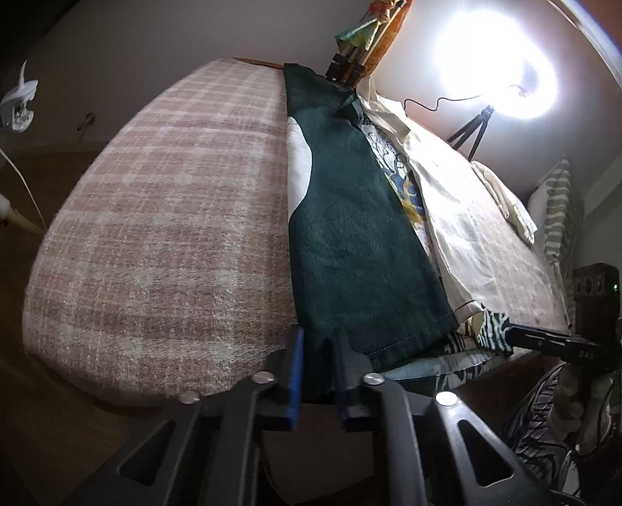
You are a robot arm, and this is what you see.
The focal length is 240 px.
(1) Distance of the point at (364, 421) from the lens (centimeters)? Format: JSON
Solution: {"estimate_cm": 6.1}
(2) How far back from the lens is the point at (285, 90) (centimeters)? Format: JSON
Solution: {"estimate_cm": 30.8}
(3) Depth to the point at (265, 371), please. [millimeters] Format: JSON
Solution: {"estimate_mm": 82}
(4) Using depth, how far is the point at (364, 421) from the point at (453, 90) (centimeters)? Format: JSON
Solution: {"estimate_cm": 78.4}
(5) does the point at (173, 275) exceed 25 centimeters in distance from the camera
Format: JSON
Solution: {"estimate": false}
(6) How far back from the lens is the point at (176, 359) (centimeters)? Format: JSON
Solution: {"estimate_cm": 9.9}
